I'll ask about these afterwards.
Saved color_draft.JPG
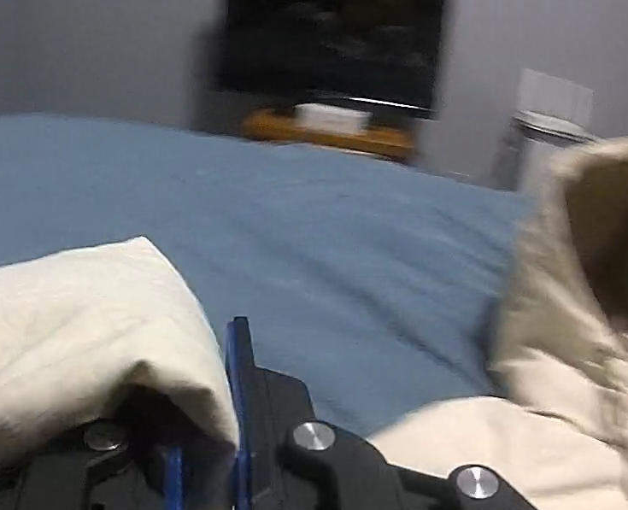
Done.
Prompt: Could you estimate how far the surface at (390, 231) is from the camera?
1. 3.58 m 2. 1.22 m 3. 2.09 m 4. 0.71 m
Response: 4. 0.71 m

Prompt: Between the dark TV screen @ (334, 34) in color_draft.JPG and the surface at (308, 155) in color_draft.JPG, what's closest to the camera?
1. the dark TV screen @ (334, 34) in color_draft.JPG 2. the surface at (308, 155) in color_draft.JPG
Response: 2. the surface at (308, 155) in color_draft.JPG

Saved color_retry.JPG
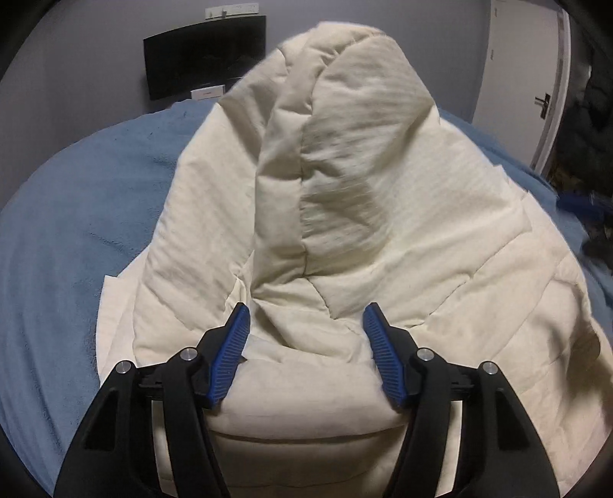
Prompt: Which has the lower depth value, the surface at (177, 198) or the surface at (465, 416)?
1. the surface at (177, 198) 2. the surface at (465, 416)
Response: 2. the surface at (465, 416)

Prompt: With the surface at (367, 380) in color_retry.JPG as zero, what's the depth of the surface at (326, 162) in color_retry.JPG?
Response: 0.02 m.

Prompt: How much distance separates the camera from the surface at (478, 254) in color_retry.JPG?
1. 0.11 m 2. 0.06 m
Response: 1. 0.11 m

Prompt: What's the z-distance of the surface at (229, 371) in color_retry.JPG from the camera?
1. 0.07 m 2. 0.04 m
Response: 1. 0.07 m

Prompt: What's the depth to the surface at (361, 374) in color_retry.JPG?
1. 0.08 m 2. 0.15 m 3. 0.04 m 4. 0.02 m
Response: 1. 0.08 m

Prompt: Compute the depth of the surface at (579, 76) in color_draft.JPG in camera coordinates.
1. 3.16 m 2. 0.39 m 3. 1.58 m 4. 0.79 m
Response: 3. 1.58 m

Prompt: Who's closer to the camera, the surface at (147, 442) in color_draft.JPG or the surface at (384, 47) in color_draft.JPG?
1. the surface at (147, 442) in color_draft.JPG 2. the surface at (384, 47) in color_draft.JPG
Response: 1. the surface at (147, 442) in color_draft.JPG

